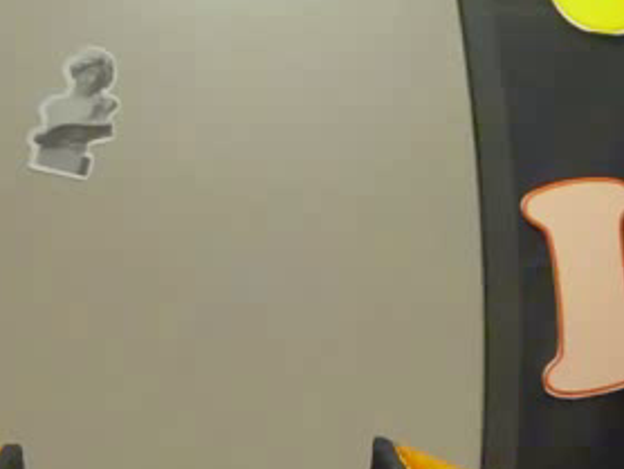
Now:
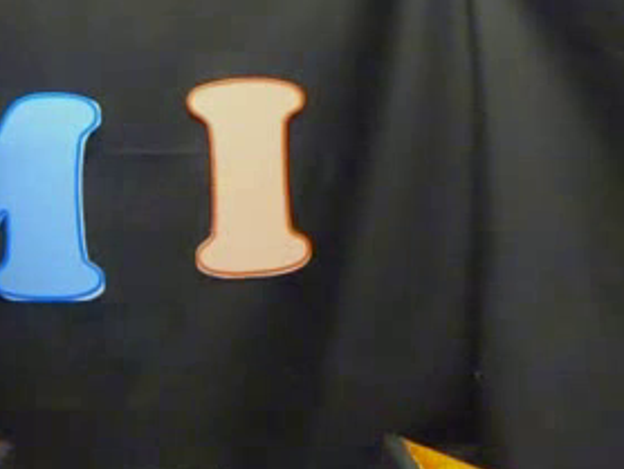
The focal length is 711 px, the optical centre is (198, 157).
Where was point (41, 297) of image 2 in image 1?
hidden
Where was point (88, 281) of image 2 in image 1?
hidden
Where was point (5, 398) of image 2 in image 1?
out of view
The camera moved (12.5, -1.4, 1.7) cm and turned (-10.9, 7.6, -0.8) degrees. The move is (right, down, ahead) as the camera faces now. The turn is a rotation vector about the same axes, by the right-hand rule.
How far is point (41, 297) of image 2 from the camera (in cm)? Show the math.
Same point in image 1: hidden, so can't triangulate
Depth ≈ 91.2 cm
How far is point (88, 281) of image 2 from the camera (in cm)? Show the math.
Same point in image 1: hidden, so can't triangulate
Depth ≈ 92.3 cm
